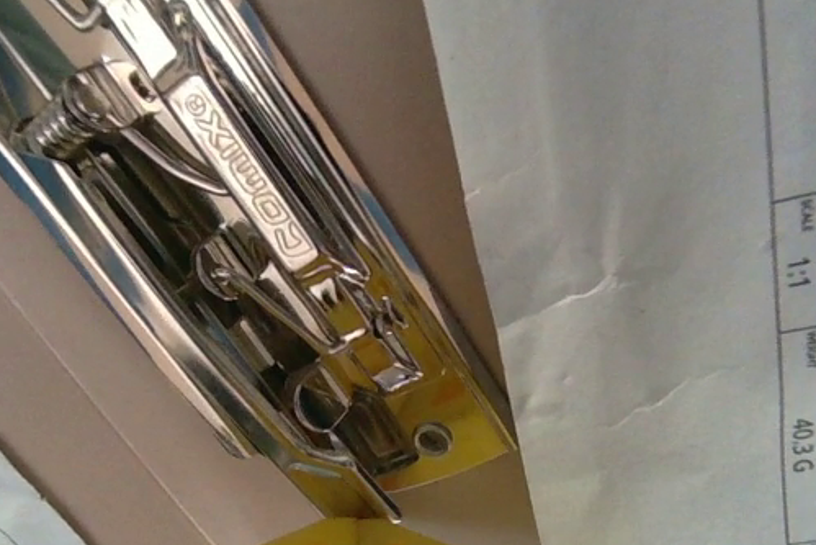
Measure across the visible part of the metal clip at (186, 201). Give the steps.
Actual span ~ 3.6 cm
Endpoints: (87, 274), (313, 109)
Span in the image = sqrt((313 - 87)**2 + (274 - 109)**2) = 280 px
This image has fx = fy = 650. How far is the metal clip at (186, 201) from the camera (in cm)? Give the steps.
Depth = focal length * actual span / span in the image = 650 * 3.6 / 280 = 8.4 cm
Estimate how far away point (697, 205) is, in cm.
7.1
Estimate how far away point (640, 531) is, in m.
0.09
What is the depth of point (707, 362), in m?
0.08
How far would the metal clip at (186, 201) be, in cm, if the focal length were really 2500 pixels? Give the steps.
Depth = focal length * actual span / span in the image = 2500 * 3.6 / 280 = 32.1 cm
